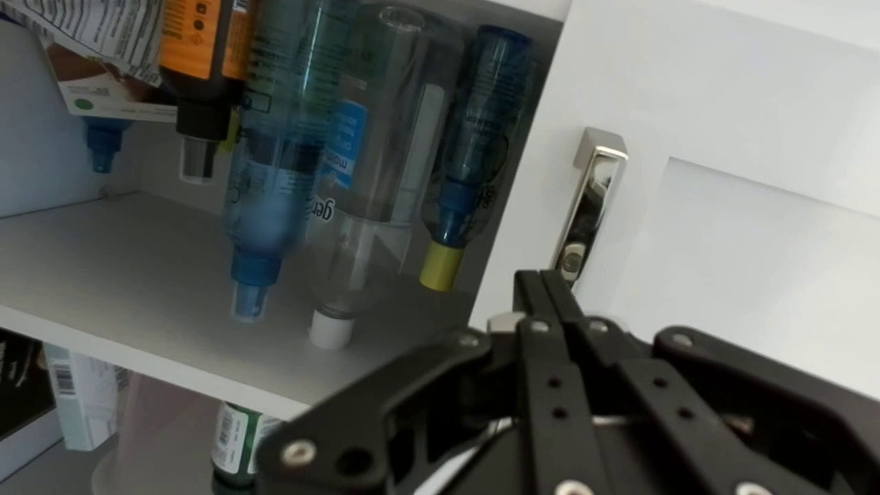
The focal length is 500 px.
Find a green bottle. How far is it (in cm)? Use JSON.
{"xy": [245, 425], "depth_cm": 33.2}
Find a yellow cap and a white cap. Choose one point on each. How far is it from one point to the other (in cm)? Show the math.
Yellow cap: pixel (444, 256), depth ≈ 34.4 cm
White cap: pixel (331, 331), depth ≈ 36.6 cm
Difference in the image plane ≈ 9.8 cm
Depth difference = 36.6 - 34.4 = 2.2 cm
Total distance = √(difference in the image plane² + depth difference²) = √(9.8² + 2.2²) = 10.0 cm
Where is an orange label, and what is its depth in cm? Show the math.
Location: (196, 35)
Edge pixels: (162, 31), (215, 40)
Apparent span = √((215 - 162)² + (40 - 31)²) = 54 px
True span ≈ 2.7 cm
Distance from the camera = focal length × true span / apparent span = 500 × 2.7 / 54 = 25.0 cm
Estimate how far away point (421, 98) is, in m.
0.308
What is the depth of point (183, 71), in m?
0.254
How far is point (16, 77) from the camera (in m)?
0.387
